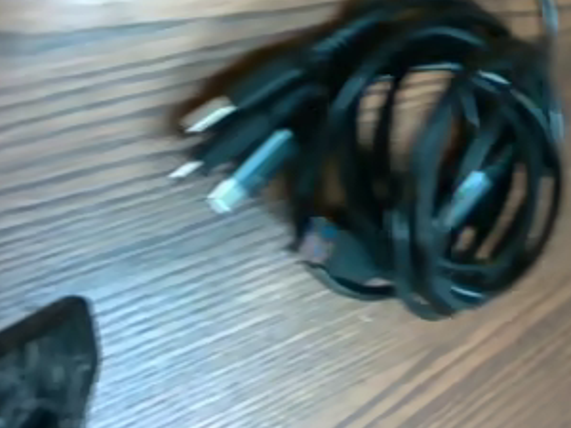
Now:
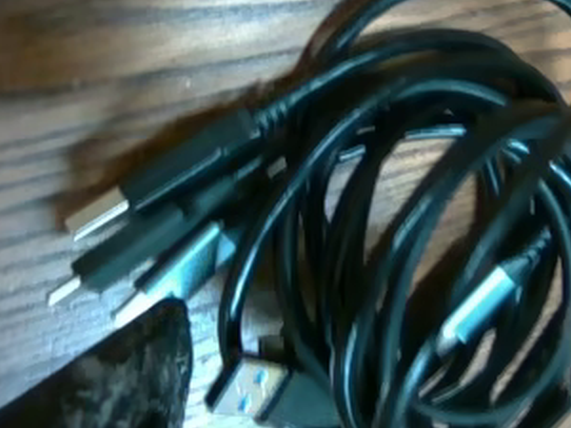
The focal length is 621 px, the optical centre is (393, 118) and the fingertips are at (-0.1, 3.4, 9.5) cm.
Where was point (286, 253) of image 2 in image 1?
[338, 148]
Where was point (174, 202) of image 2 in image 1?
[259, 108]
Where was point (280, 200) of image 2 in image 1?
[335, 108]
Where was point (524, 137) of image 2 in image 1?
[496, 69]
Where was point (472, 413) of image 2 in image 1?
[471, 265]
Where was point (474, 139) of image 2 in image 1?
[463, 72]
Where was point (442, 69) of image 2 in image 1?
[440, 19]
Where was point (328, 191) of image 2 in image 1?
[365, 109]
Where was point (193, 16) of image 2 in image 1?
out of view
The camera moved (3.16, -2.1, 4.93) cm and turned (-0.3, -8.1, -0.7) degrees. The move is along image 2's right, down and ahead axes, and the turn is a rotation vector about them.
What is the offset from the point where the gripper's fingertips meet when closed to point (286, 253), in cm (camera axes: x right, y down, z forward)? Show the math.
Same point in image 1: (338, 148)
Lens distortion: small
With the camera's turn undone = (338, 148) rotated by (0.3, 8.1, 0.7) degrees = (426, 145)
Disparity in x = 426 - 286 = 140 px
Pixels from centre = 426 - 393 = 33 px
Depth = (focal length * move right - pixels from centre * move ahead) / disparity = (621 * 3.16 - 33 * 4.93) / 140 = (1962.36 - 162.69) / 140 = 1799.67 / 140 = 12.9 cm
Right of the camera = (x - centre x) * depth / focal length = (286 - 393) * 12.9 / 621 = -2.2 cm
Down from the camera = (y - centre y) * depth / focal length = (253 - 118) * 12.9 / 621 = 2.8 cm
Offset = (right, down, depth) - fingertips = (-2.2, 2.8, 12.9) - (-0.1, 3.4, 9.5) = (-2.1, -0.6, 3.4) cm
If I closed now, would that point be between the fingertips? no
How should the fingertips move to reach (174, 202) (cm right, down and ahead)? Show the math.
Same point in image 1: (259, 108)
Lens distortion: small
With the camera's turn undone = (259, 108) rotated by (0.3, 8.1, 0.7) degrees = (349, 104)
Disparity in x = 349 - 174 = 175 px
Pixels from centre = 349 - 393 = -44 px
Depth = (focal length * move right - pixels from centre * move ahead) / disparity = (621 * 3.16 - (-44) * 4.93) / 175 = (1962.36 - (-216.92)) / 175 = 2179.28 / 175 = 12.5 cm
Right of the camera = (x - centre x) * depth / focal length = (174 - 393) * 12.5 / 621 = -4.4 cm
Down from the camera = (y - centre y) * depth / focal length = (202 - 118) * 12.5 / 621 = 1.7 cm
Offset = (right, down, depth) - fingertips = (-4.4, 1.7, 12.5) - (-0.1, 3.4, 9.5) = (-4.3, -1.7, 3.0) cm
If I closed now, would that point be between the fingertips? no
